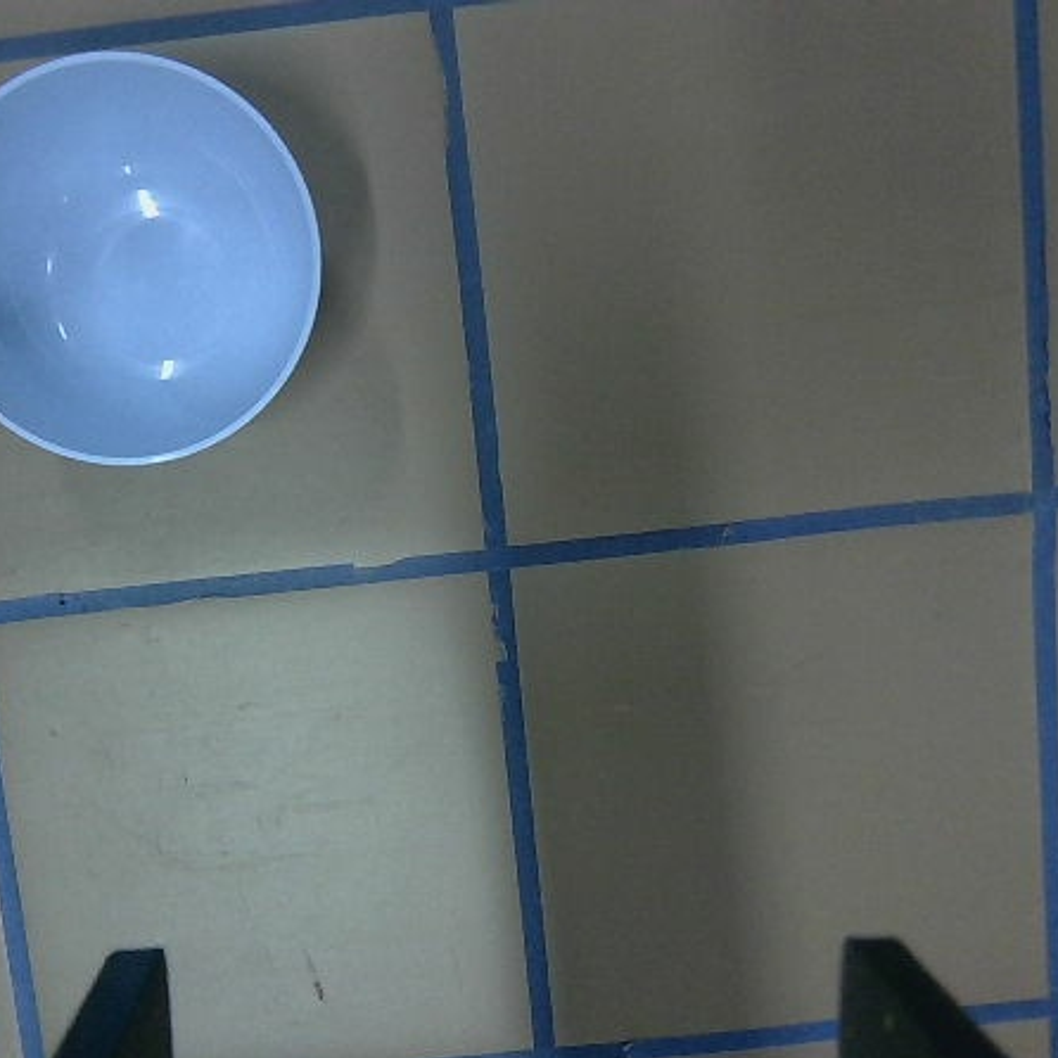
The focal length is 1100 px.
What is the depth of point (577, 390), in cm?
48.0
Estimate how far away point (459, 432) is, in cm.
48.3
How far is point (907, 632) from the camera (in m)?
0.491
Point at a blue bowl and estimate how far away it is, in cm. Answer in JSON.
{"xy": [117, 238], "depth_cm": 46.5}
